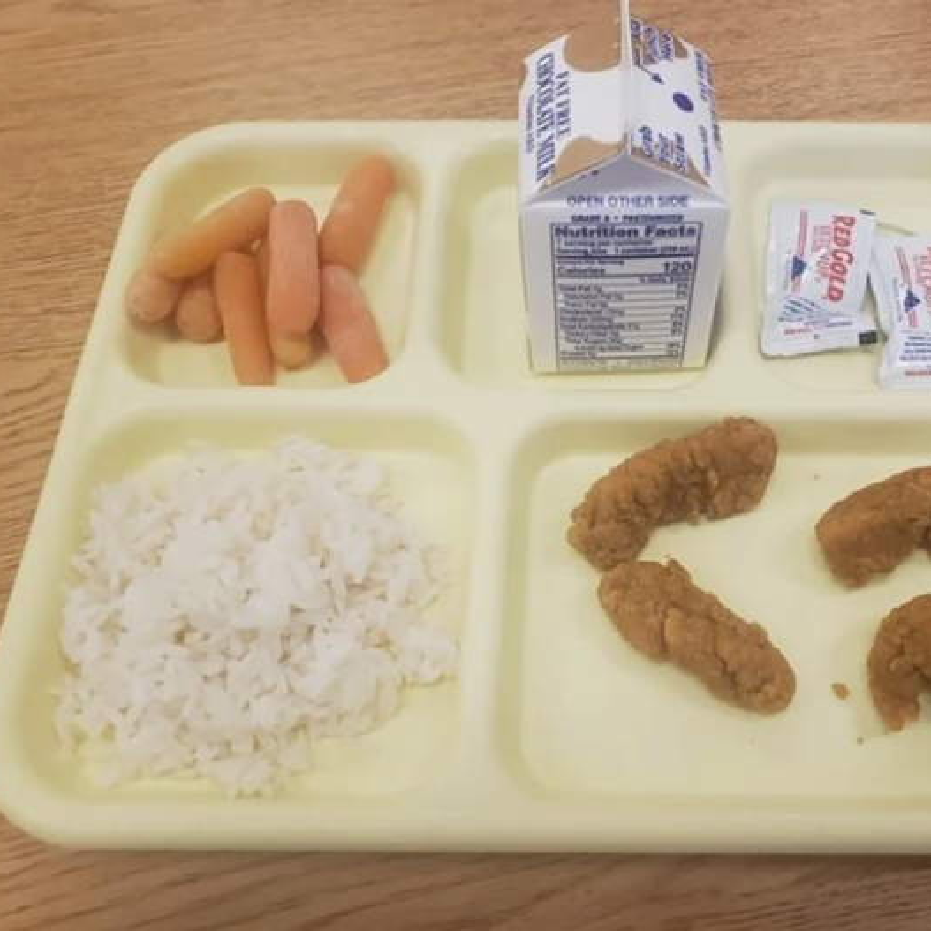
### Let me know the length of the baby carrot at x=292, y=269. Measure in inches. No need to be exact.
2 inches

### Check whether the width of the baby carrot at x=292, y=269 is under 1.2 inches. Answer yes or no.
yes

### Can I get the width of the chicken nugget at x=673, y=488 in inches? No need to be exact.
1 inch

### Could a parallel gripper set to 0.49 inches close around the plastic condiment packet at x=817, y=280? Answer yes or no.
no

